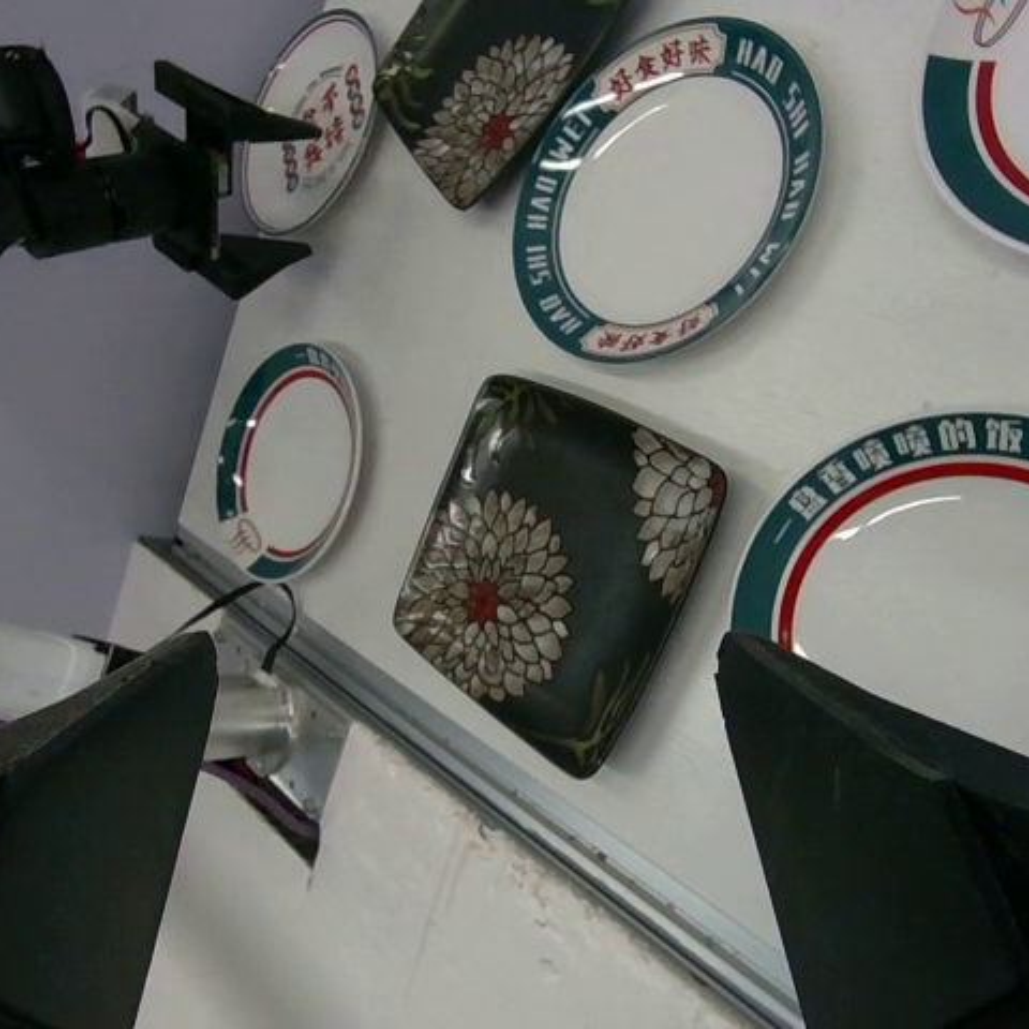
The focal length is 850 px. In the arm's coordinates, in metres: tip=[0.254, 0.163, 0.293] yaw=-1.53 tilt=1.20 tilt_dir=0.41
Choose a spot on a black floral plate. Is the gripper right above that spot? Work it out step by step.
Black floral plate: at (571, 526)
Going straight down, the gripper lands at: (938, 676)
Offset right in the image ≈ -0.187 m
Offset up in the image ≈ 0.094 m
Image right, in the arm's axes = (cos(yaw), sin(yaw)) = (cos(-1.53), sin(-1.53)) = (0.041, -0.999)
Image up, in the arm's axes = (-sin(yaw), cos(yaw)) = (0.999, 0.041)
Move = offset right × image right + offset up × image up = -0.187 × (0.041, -0.999) + 0.094 × (0.999, 0.041) = (0.086, 0.191) m
Goal = tip + move = (0.254, 0.163) + (0.086, 0.191) = (0.340, 0.354) m
Length of the move = √(0.086² + 0.191²) = 0.209 m
Lined up (within 0.02 m)? 0.209 ≥ 0.02, so no
